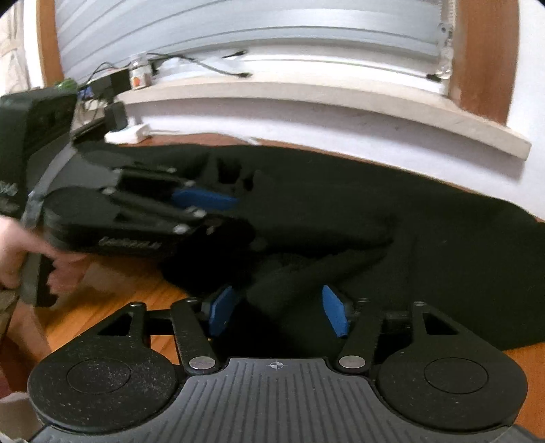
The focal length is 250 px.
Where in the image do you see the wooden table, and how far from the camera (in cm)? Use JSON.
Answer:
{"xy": [129, 283], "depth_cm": 20.4}

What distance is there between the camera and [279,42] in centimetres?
37.6

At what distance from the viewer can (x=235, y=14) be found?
1.170 feet

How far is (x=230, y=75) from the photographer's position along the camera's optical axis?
0.391m

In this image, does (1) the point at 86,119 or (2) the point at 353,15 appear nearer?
(2) the point at 353,15

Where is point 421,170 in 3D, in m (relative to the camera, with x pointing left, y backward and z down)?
(-0.216, -0.335, -0.085)

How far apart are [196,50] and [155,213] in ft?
1.620

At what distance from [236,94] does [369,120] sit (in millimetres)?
204

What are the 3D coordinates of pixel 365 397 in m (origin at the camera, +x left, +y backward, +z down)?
(-0.019, -0.043, 0.036)

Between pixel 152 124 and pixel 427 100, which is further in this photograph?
pixel 152 124

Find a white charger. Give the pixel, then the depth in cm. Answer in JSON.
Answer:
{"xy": [128, 133], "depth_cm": 46.9}

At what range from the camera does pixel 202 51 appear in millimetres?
439

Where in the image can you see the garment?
[341,211]

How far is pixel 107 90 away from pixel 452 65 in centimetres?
70.5

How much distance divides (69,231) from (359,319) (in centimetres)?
14.3

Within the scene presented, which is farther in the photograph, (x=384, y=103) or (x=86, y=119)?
(x=86, y=119)

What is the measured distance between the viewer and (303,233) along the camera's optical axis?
0.669 feet

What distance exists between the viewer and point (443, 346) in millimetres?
55

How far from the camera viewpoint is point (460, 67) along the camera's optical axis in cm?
22.2

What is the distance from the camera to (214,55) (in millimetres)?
440
